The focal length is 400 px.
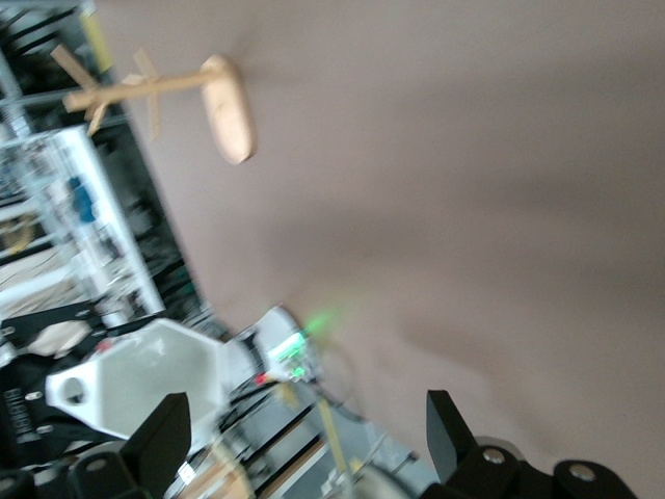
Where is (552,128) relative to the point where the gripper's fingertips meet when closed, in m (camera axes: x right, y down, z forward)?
(0.237, -0.188, 0.252)

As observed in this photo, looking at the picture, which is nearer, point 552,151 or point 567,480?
point 567,480

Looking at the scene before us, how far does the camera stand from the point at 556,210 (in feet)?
1.475

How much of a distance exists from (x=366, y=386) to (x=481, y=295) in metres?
0.494

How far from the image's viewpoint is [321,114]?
677 mm

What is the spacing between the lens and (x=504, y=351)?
60.0 centimetres

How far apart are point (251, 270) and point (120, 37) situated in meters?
0.815

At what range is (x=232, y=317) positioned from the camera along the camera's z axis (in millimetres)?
1571

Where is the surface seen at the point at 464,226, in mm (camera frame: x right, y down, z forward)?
(179, -34, 554)

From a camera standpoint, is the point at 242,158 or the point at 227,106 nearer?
the point at 227,106

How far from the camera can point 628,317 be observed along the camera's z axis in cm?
44.0

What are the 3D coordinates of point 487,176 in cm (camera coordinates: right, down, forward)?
(18.9, -9.3, 49.5)

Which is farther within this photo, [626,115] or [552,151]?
[552,151]

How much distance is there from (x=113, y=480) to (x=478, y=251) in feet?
1.725

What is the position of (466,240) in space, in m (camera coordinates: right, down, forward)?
(0.183, -0.015, 0.563)

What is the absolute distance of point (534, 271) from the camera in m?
0.502

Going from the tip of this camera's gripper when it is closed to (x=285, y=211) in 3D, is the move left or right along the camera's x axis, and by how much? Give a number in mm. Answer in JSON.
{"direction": "left", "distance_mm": 102}

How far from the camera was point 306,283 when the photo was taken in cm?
98.3

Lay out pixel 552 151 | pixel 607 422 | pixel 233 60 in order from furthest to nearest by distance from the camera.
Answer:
pixel 233 60 > pixel 607 422 > pixel 552 151

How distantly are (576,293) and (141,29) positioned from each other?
1186 millimetres

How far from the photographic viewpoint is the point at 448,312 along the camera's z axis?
65.4 cm

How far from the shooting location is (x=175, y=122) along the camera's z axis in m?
1.167

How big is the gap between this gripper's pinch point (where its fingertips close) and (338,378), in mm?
958

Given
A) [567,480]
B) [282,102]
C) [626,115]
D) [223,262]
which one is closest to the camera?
[567,480]

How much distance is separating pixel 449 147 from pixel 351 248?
0.315m

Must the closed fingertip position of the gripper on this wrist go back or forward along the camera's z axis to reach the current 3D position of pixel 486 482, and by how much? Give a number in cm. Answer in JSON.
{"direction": "back", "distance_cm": 7.0}

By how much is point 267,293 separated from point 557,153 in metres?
0.913
